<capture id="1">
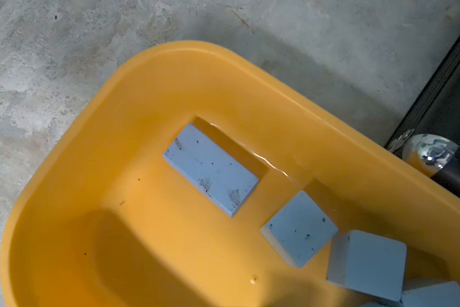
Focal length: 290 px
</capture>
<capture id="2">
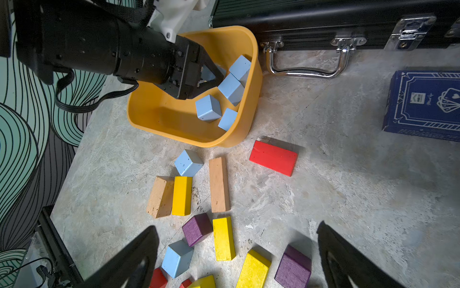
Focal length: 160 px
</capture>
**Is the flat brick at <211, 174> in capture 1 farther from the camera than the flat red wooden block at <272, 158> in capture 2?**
No

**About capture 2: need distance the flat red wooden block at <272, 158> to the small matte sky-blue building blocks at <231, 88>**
Approximately 11.4 cm

